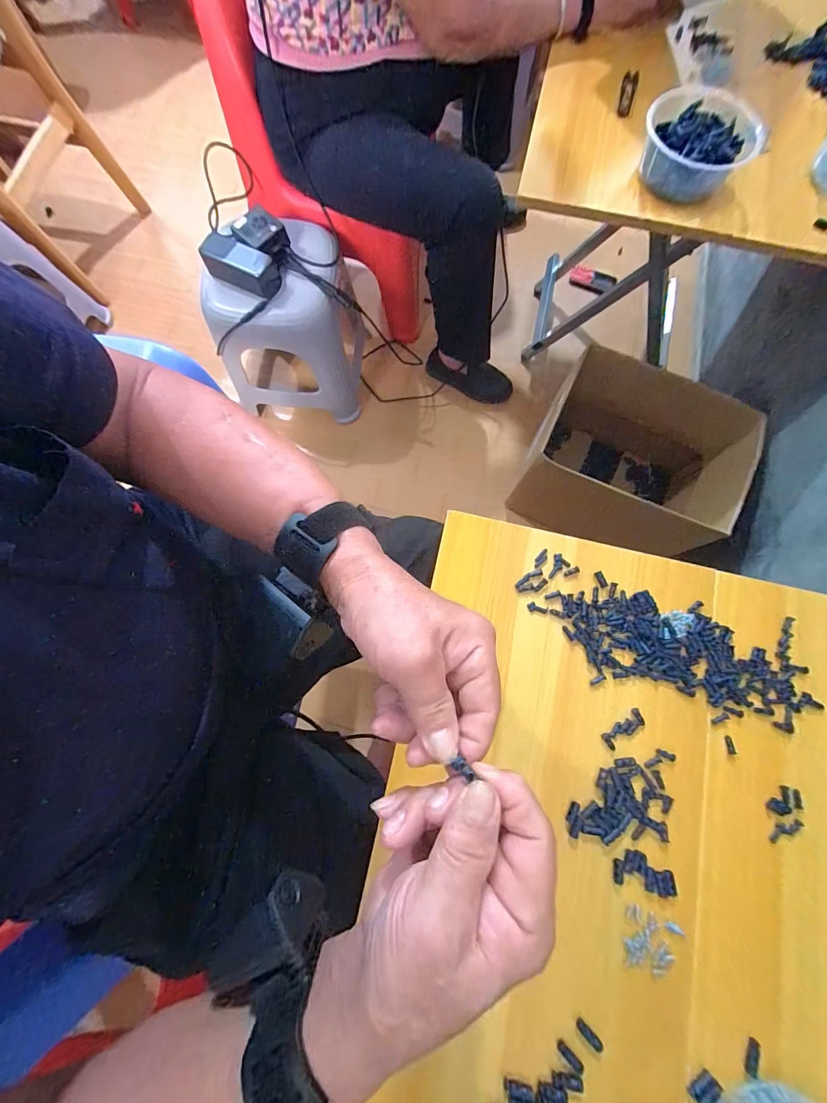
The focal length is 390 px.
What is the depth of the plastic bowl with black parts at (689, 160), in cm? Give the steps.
Edge pixels: (644, 142), (765, 142)
Actual size ≈ 16.7 cm
Size in pixels = 765 − 644 = 121 px
Distance from the camera = focal length × actual size / size in pixels = 390 × 16.7 / 121 = 53.8 cm
